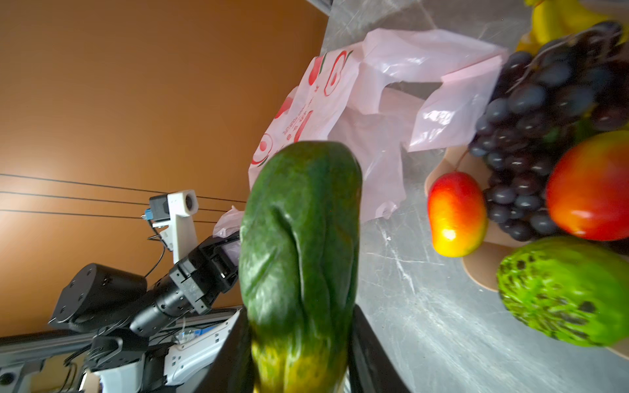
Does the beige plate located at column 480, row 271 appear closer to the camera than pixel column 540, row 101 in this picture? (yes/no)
No.

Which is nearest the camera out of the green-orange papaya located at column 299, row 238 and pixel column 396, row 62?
The green-orange papaya located at column 299, row 238.

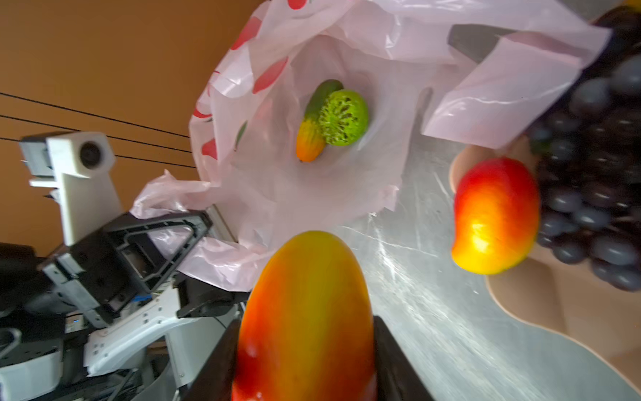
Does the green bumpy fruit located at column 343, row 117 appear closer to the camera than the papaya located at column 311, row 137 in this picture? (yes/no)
Yes.

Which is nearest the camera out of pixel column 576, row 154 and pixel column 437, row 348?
Pixel column 576, row 154.

